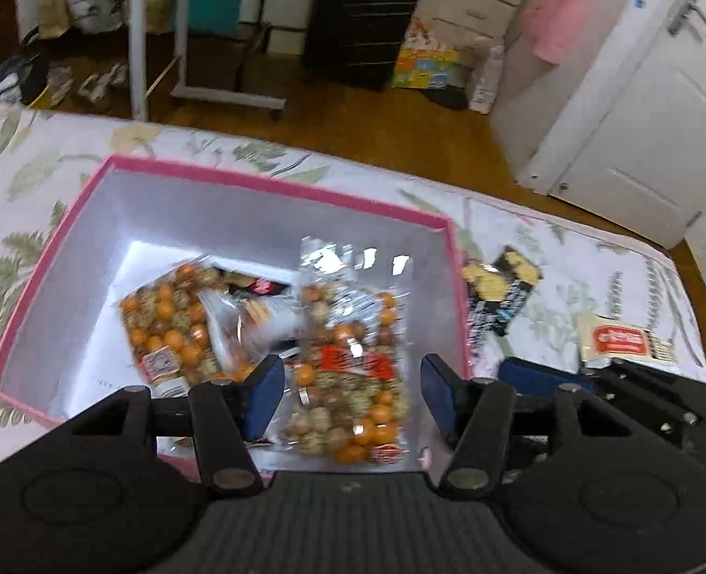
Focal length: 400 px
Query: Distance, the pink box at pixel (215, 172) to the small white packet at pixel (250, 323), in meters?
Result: roughly 0.117 m
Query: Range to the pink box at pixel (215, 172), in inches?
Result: roughly 11.1 in
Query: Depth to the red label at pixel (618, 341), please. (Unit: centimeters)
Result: roughly 38.9 cm
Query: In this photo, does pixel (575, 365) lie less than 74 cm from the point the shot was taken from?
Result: yes
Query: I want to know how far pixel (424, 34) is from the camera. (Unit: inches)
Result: roughly 56.2 in
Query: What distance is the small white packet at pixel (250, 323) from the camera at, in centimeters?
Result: roughly 27.9 cm
